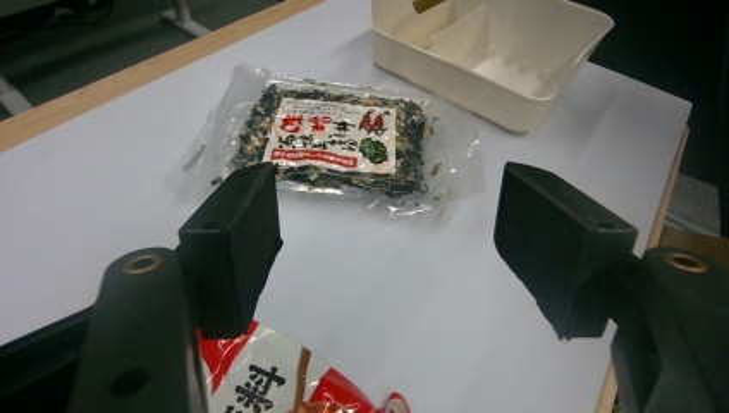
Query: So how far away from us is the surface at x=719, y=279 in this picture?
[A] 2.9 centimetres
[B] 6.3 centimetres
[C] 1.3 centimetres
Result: [B] 6.3 centimetres
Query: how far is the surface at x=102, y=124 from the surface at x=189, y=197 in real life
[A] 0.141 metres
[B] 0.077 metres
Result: [A] 0.141 metres
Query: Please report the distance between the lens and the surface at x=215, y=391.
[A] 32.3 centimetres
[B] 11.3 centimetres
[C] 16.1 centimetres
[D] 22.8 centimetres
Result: [D] 22.8 centimetres
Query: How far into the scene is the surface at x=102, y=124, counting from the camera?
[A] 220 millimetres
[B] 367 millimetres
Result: [B] 367 millimetres
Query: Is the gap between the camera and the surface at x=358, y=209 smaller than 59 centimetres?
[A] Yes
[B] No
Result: [A] Yes
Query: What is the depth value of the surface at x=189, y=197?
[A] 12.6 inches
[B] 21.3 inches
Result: [A] 12.6 inches
